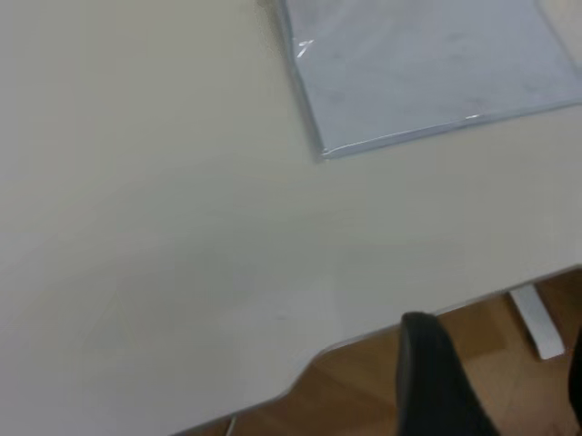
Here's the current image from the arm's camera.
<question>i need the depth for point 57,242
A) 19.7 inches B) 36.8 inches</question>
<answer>A</answer>
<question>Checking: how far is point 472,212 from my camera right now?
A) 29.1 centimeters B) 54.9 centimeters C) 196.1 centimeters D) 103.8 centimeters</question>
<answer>B</answer>
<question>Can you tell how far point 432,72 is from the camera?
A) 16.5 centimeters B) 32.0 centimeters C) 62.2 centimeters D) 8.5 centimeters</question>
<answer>C</answer>
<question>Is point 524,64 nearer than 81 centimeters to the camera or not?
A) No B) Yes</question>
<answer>B</answer>
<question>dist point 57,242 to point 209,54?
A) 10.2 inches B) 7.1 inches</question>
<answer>A</answer>
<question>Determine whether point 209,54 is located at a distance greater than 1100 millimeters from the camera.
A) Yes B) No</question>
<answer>B</answer>
